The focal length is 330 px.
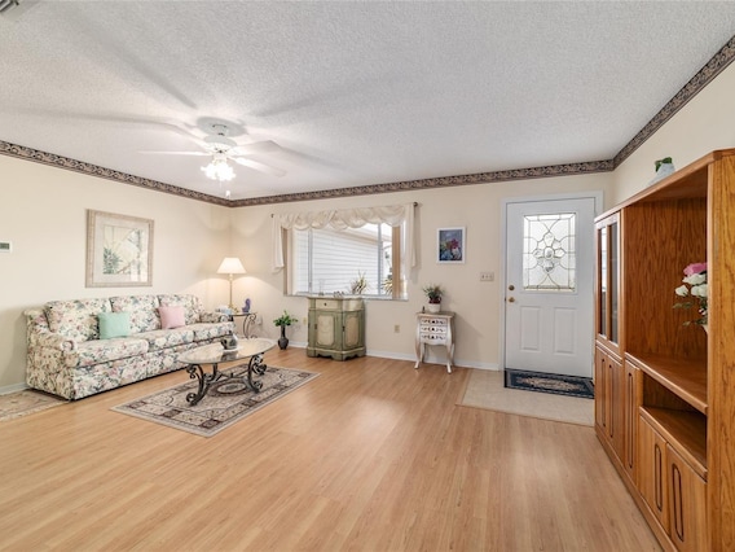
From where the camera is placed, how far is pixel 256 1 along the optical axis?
62.0 inches

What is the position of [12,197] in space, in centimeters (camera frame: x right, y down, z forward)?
(-365, -81, 345)

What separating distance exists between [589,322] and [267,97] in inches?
159

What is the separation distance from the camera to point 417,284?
467 cm

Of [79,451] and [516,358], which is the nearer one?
[79,451]

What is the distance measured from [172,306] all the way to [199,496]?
3448 mm

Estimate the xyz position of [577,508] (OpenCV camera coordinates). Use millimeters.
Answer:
(1119, 1232, 1739)

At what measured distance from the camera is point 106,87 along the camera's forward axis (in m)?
2.29

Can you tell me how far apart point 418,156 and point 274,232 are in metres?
2.89

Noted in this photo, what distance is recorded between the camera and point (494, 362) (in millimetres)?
4217

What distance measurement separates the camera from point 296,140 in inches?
126

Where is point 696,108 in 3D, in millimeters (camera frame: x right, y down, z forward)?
(2186, -1112, 2160)

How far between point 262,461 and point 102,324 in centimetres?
290

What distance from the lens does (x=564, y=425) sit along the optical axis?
8.79 feet

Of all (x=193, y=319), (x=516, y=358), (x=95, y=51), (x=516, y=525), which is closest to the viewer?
(x=516, y=525)

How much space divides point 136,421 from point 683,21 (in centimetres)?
444

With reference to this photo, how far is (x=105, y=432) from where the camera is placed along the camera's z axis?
102 inches

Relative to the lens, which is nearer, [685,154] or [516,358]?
[685,154]

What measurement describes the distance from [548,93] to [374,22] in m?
1.40

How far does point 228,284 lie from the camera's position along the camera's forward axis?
594 centimetres

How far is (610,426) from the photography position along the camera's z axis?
218 centimetres

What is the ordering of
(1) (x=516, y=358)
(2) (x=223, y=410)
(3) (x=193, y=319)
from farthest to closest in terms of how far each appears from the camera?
(3) (x=193, y=319), (1) (x=516, y=358), (2) (x=223, y=410)

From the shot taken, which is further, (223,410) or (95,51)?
(223,410)
